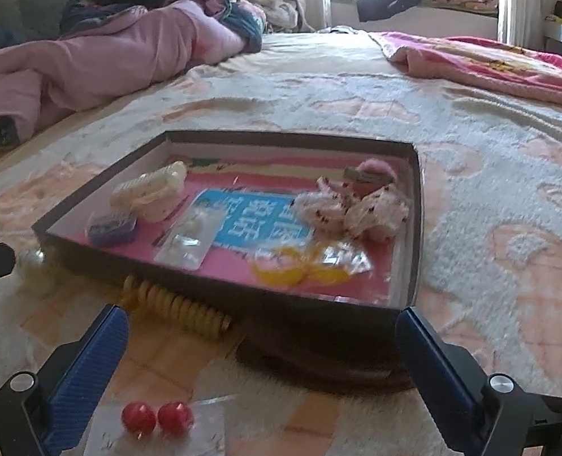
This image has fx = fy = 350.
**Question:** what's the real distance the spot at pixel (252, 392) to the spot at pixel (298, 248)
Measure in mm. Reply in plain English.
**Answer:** The estimated distance from the spot at pixel (298, 248) to the spot at pixel (252, 392) is 105 mm.

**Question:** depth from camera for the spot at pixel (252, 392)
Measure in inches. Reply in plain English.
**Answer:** Measured from the camera, the spot at pixel (252, 392) is 6.6 in away.

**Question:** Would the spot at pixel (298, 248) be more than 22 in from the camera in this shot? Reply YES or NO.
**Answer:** NO

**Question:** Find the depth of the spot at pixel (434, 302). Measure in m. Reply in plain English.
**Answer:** The camera sees the spot at pixel (434, 302) at a depth of 0.213 m.

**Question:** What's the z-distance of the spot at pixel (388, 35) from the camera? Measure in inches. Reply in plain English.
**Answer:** The spot at pixel (388, 35) appears at a camera distance of 54.5 in.

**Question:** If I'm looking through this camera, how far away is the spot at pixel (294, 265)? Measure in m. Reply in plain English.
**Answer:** The estimated depth of the spot at pixel (294, 265) from the camera is 0.224 m.

